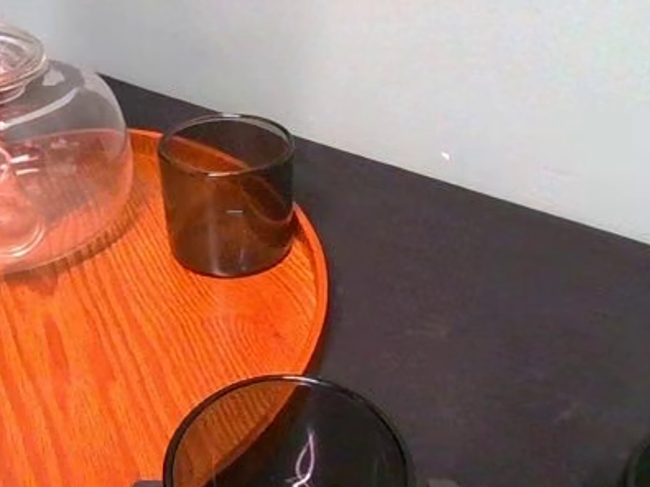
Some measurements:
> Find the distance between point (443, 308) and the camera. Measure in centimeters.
31.2 centimeters
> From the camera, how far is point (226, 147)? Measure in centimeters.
33.9 centimeters
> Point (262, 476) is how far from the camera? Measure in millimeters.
214 millimeters
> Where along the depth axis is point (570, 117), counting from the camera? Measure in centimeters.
37.5 centimeters
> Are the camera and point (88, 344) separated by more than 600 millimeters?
no
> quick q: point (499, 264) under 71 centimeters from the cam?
yes
